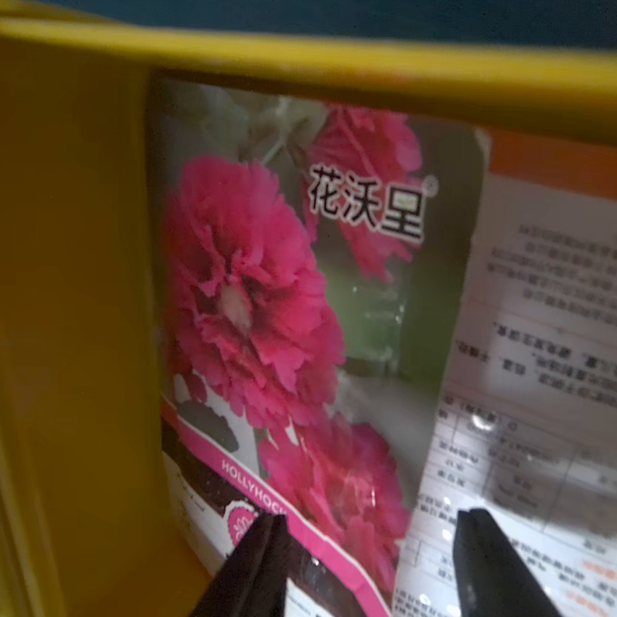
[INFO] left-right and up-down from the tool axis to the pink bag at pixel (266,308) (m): left: 0.03 / up: 0.04
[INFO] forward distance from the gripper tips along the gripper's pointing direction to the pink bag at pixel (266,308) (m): 0.04
